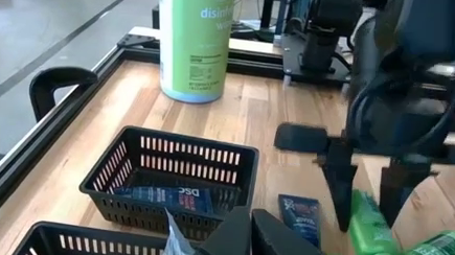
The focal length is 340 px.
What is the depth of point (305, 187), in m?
0.410
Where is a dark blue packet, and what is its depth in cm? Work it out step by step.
Position in the image: (191, 199)
Opposite edges: (128, 188), (211, 202)
Size in pixels = sqrt((211 - 128)^2 + (202 - 188)^2) = 84 px
True size: about 8.8 cm
Depth = focal length * true size / size in pixels = 340 * 8.8 / 84 = 35.6 cm
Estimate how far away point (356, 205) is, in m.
0.352
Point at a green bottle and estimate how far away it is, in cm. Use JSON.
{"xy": [445, 254], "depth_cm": 31.6}
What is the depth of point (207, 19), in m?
0.462
